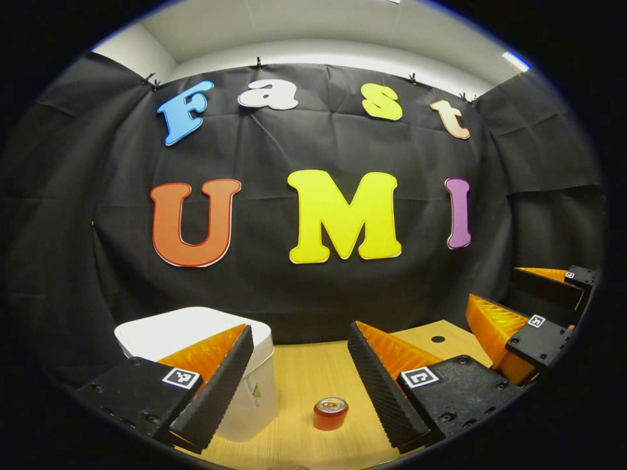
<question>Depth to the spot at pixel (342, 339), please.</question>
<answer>Approx. 0.605m.</answer>
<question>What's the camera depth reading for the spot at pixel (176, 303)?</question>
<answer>Approx. 0.509m.</answer>
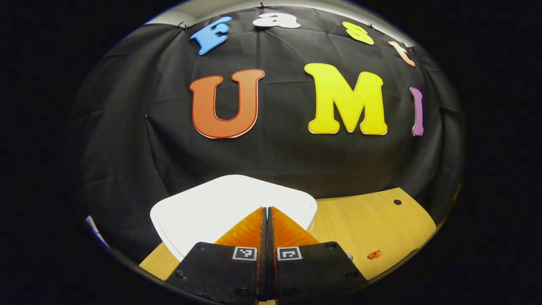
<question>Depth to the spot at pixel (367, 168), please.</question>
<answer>Approx. 0.435m.</answer>
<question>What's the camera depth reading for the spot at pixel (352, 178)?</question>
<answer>Approx. 0.462m.</answer>
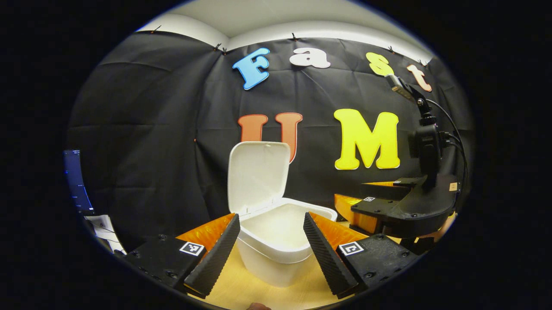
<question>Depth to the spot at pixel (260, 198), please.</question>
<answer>Approx. 0.329m.</answer>
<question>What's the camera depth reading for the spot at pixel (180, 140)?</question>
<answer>Approx. 0.553m.</answer>
